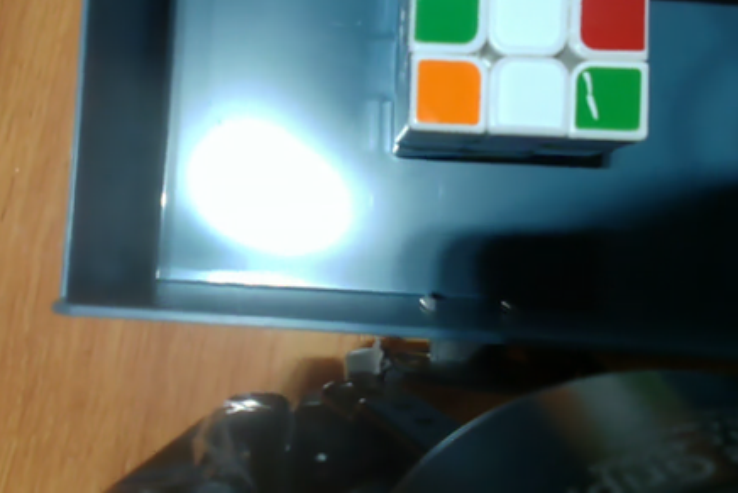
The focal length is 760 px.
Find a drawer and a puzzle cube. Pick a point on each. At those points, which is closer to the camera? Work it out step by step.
Drawer: pixel (124, 121), depth ≈ 21.1 cm
Puzzle cube: pixel (528, 27), depth ≈ 19.0 cm
Depths: 19.0 < 21.1
Closer to the camera: puzzle cube
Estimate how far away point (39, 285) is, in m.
0.24
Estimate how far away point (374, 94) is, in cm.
24.3
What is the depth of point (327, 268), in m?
0.24
